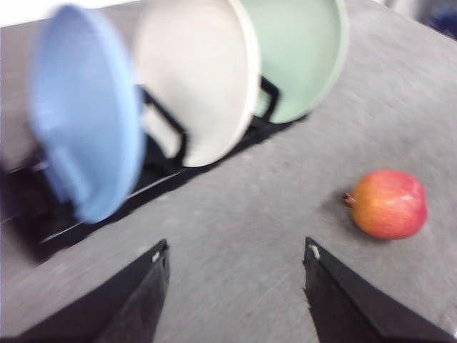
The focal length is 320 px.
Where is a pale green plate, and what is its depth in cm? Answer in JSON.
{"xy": [302, 33], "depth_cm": 44.3}
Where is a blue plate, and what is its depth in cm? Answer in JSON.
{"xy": [86, 103], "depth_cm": 33.8}
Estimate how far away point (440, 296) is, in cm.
34.9
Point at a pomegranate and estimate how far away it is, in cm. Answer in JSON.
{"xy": [386, 201], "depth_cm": 34.5}
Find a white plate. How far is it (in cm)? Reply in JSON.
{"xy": [197, 53], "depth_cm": 38.5}
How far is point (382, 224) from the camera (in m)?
0.349
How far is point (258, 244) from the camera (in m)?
0.362
